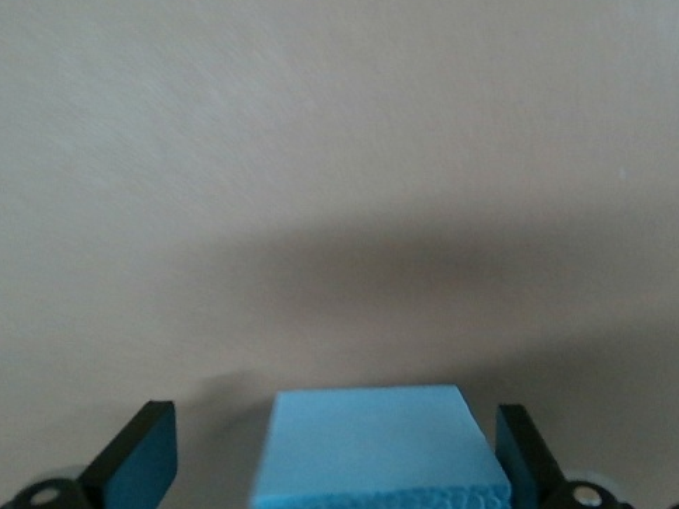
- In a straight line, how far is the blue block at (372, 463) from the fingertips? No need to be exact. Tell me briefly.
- Close to 3 cm.
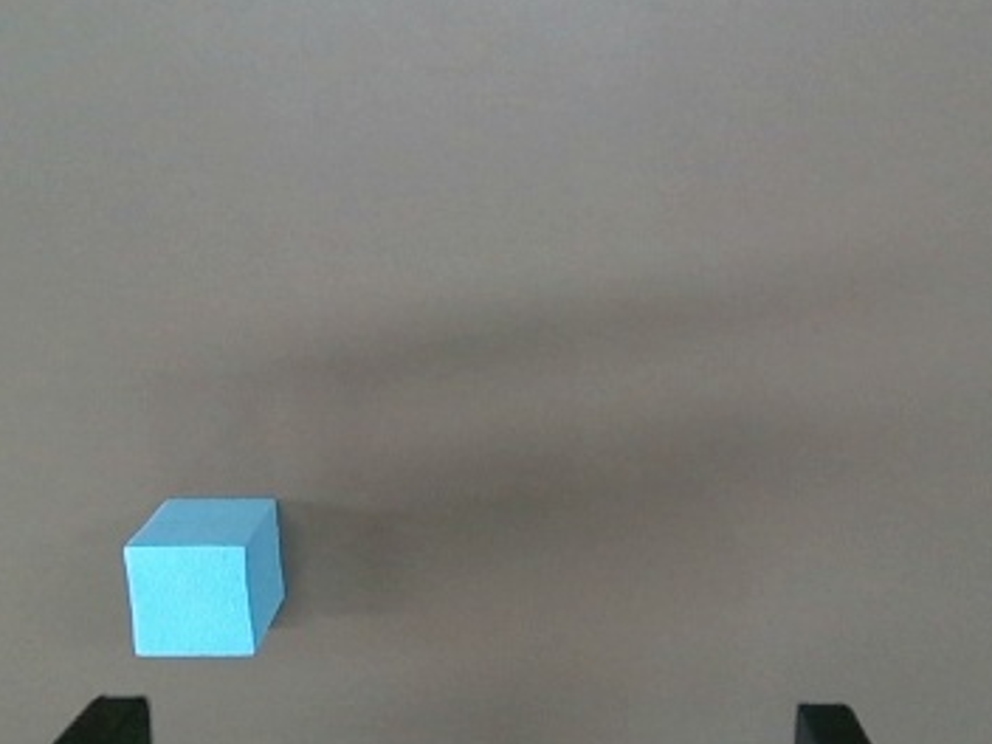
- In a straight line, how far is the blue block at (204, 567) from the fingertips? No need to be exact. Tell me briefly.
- Close to 40 cm.
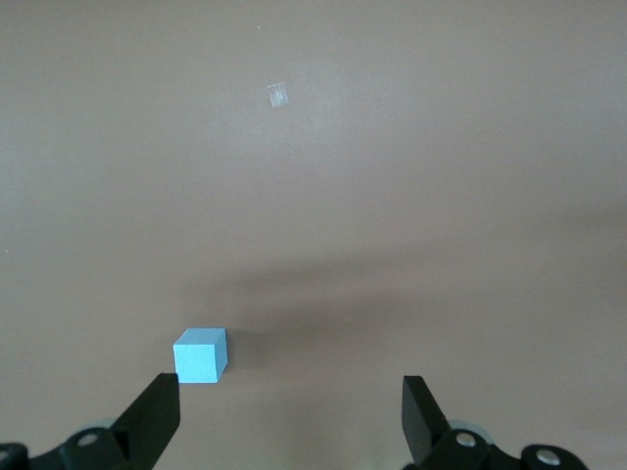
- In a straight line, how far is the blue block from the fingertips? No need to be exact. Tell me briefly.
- Close to 41 cm.
